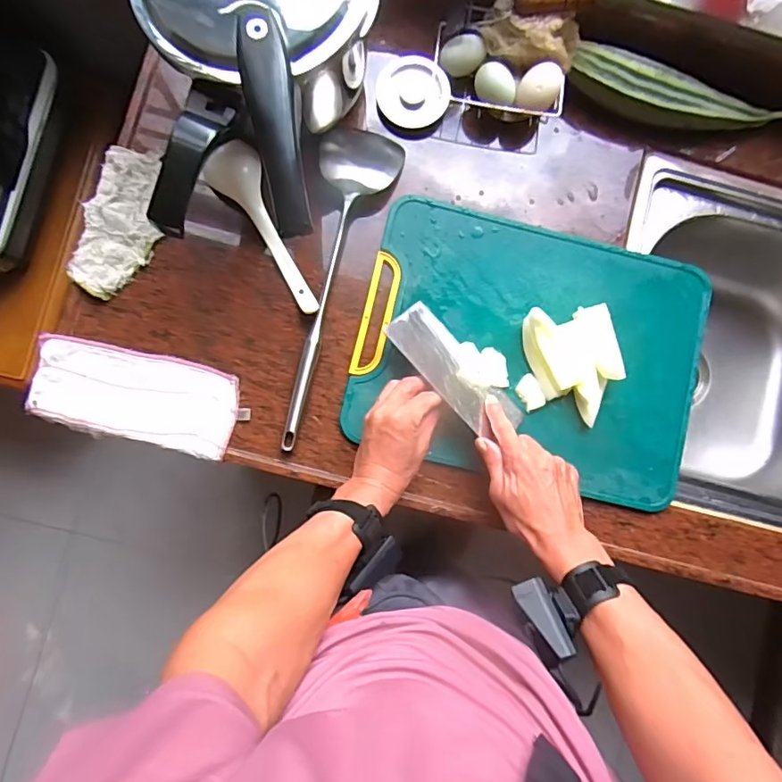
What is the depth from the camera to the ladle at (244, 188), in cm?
58.6
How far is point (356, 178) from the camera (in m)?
0.571
